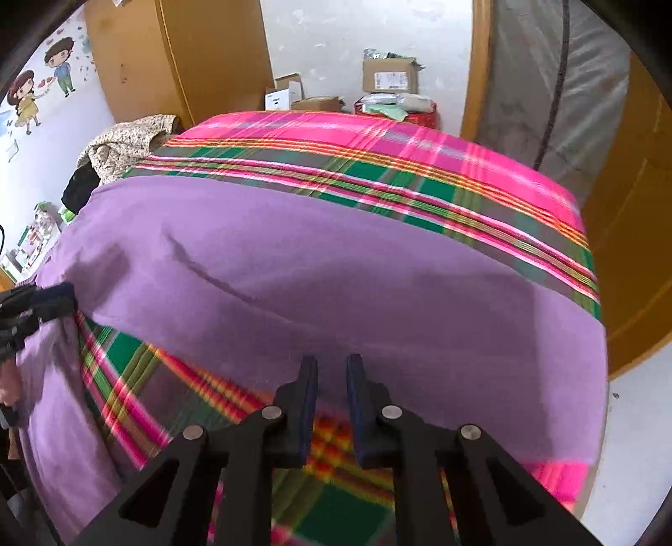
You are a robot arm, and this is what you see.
<question>Report the depth value at the spot at pixel column 177, row 427.</question>
<answer>123 mm</answer>
<question>What's the depth to the spot at pixel column 470, row 340?</question>
<answer>137 mm</answer>
<question>By how much does the camera's distance to the spot at pixel column 479, row 344 exceed its distance to the spot at pixel column 188, row 435?</question>
<answer>73 mm</answer>
<question>How much distance lies between the spot at pixel column 479, row 344 and the spot at pixel column 177, row 427, point to point?</question>
<answer>191 mm</answer>
<question>Is the camera closer to the spot at pixel column 336, row 392 than to the spot at pixel column 306, row 304? Reply YES or NO.</question>
<answer>YES</answer>
<question>How far apart are the spot at pixel column 306, row 304 and the spot at pixel column 188, row 435 in real space, point to point?</question>
<answer>108 mm</answer>
<question>Range to the spot at pixel column 285, row 370?</question>
<answer>138 mm</answer>
